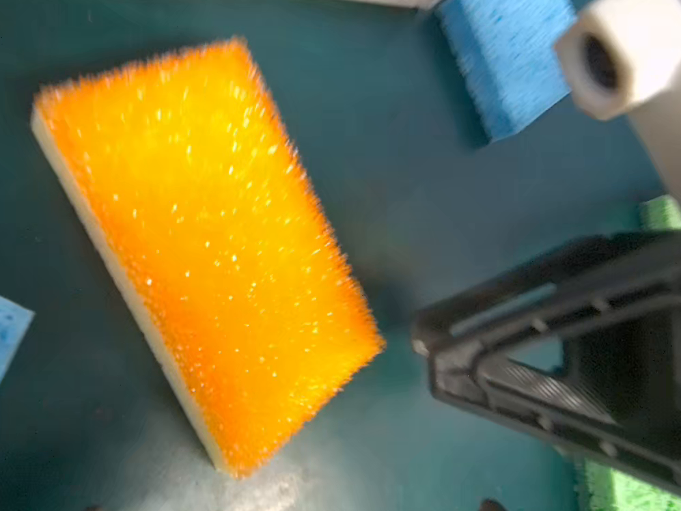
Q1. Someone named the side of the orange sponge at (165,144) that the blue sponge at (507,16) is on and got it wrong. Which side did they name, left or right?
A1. left

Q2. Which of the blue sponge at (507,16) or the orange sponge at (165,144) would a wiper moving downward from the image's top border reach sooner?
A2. the blue sponge

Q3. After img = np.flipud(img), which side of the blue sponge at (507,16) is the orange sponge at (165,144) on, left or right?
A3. left

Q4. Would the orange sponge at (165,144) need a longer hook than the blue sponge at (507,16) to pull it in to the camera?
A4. no

